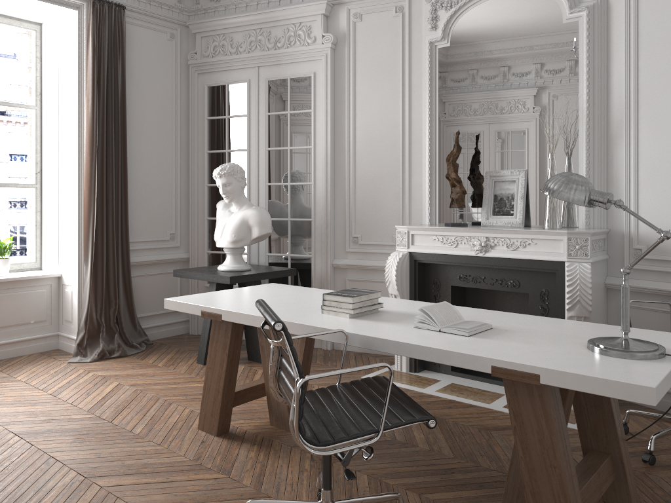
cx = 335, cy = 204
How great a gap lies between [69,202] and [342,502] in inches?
155

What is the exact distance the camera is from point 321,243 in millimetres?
5268

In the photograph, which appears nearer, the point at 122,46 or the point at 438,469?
the point at 438,469

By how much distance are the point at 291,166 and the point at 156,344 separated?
2092 mm

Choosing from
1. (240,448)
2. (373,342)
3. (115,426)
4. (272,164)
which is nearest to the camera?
(373,342)

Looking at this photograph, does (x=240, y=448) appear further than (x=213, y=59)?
No

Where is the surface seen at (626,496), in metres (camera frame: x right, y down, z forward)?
(1.25, 1.26, 2.50)

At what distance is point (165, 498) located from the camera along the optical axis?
2587 mm

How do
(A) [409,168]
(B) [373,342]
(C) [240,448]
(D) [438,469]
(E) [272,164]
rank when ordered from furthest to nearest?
(E) [272,164], (A) [409,168], (C) [240,448], (D) [438,469], (B) [373,342]

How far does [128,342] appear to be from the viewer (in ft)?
16.9

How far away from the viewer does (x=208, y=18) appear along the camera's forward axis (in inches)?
229

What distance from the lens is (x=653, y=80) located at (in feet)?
12.3

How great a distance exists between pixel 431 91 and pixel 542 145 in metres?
1.05

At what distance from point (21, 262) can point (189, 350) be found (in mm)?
1764

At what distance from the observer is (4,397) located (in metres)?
3.94

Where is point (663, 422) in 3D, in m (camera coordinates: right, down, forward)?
(1.97, 1.31, 3.48)

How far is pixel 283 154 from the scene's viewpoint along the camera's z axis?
543 cm

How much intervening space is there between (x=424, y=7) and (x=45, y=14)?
3.38 metres

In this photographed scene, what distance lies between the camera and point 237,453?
305 centimetres

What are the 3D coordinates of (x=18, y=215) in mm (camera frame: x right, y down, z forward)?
(-4314, 145, 7871)

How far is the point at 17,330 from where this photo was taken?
5004 mm

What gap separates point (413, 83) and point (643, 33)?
5.89 feet
